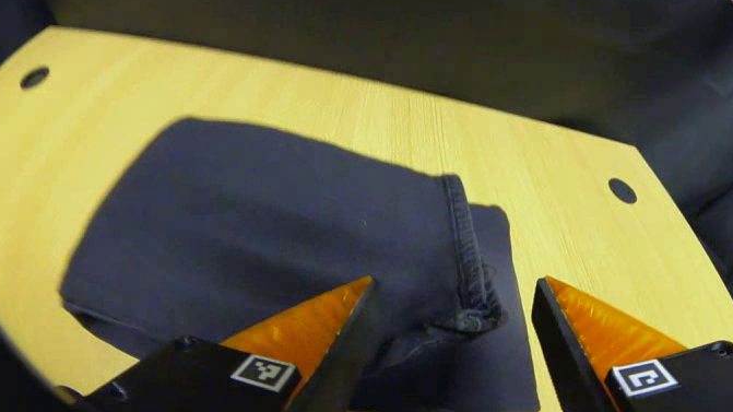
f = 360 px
which of the point at (x=492, y=389) and the dark jeans at (x=264, y=228) does the camera see from farther away Answer: the dark jeans at (x=264, y=228)
What's the camera's distance to the point at (x=259, y=82)? Answer: 0.385 m
Can you estimate how far the dark jeans at (x=264, y=228) is from the point at (x=637, y=245)? Answer: 0.406 m
Tell me how far into the scene the point at (x=496, y=211) sits, measured from the camera. Answer: 0.320 m
Which has the larger depth value, the point at (x=554, y=363) or the point at (x=274, y=125)? Answer: the point at (x=274, y=125)
Can you tell how far the point at (x=637, y=245) is from the camera? Answer: 0.331 m
depth of the point at (x=665, y=280) Answer: 0.298 m
